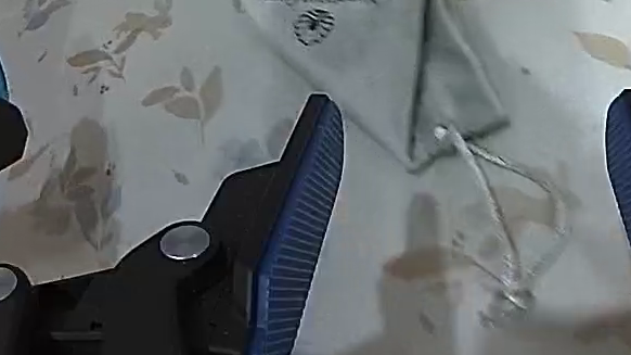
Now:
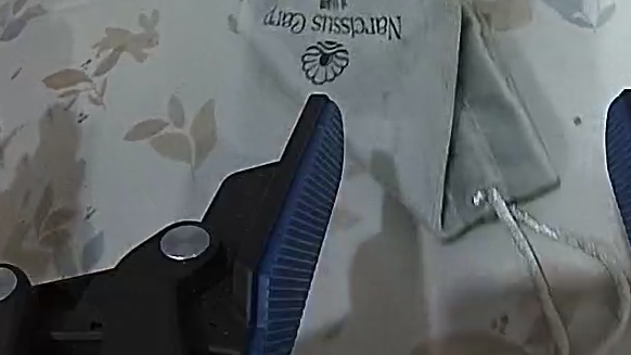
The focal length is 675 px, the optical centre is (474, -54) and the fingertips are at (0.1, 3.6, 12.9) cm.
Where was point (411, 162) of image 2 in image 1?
[381, 105]
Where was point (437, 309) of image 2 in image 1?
[404, 231]
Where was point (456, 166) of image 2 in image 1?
[421, 108]
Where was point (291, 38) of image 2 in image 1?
[285, 10]
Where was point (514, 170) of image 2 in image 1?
[468, 109]
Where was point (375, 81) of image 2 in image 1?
[354, 41]
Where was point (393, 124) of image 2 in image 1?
[366, 74]
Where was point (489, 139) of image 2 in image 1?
[447, 84]
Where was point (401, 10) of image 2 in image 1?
out of view
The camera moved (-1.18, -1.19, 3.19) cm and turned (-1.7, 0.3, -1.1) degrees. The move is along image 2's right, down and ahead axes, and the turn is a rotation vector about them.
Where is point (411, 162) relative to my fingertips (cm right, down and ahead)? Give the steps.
In image 1: (381, 105)
Lens distortion: small
With the camera's turn undone = (381, 105) rotated by (1.7, -0.3, 1.1) degrees = (375, 82)
Disparity in y = 82 - 162 = -80 px
Pixels from centre = 82 - (-54) = 136 px
Depth = (focal length * move down - pixels from centre * move ahead) / disparity = (675 * (-1.19) - 136 * 3.19) / (-80) = (-803.25 - 433.84) / (-80) = -1237.09 / (-80) = 15.5 cm
Right of the camera = (x - centre x) * depth / focal length = (411 - 474) * 15.5 / 675 = -1.4 cm
Down from the camera = (y - centre y) * depth / focal length = (162 - (-54)) * 15.5 / 675 = 5.0 cm
Offset = (right, down, depth) - fingertips = (-1.4, 5.0, 15.5) - (0.1, 3.6, 12.9) = (-1.5, 1.4, 2.6) cm
Between the fingers? no
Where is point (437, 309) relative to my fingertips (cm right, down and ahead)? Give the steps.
In image 1: (404, 231)
Lens distortion: too large to triangulate
Estimated depth ~ 13.4 cm
Right of the camera ~ -0.8 cm
Down from the camera ~ 8.0 cm
Offset = (right, down, depth) - fingertips = (-0.8, 8.0, 13.4) - (0.1, 3.6, 12.9) = (-0.9, 4.4, 0.5) cm
Between the fingers? no
